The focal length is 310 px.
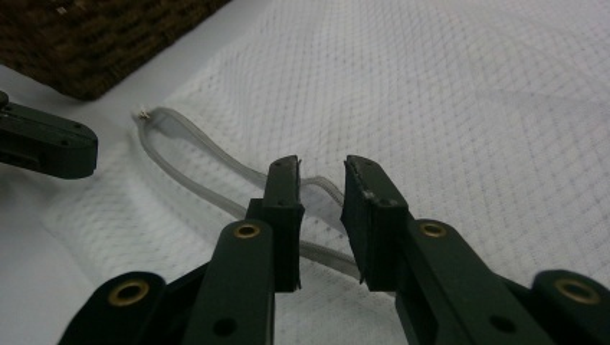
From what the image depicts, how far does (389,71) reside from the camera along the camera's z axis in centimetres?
20.9

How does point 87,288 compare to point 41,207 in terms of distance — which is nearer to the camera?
point 87,288

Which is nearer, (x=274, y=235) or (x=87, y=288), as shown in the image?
(x=274, y=235)

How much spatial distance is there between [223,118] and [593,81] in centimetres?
22.2

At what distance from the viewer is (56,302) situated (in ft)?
0.466

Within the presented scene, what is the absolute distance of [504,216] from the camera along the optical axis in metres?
0.140

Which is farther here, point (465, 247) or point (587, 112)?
point (587, 112)

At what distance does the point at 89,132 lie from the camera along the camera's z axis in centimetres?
15.7

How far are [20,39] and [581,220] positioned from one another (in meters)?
0.328

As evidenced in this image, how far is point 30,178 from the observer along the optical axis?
7.56 inches

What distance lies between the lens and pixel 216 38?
0.267 m

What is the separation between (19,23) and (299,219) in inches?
8.72

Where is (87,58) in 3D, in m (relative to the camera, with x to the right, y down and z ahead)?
(-0.152, -0.080, 0.217)

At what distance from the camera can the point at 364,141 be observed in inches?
6.89

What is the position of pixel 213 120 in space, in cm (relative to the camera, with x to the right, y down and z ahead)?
(-5.8, -3.4, 20.1)

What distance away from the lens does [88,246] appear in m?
0.157

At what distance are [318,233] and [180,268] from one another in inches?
2.54
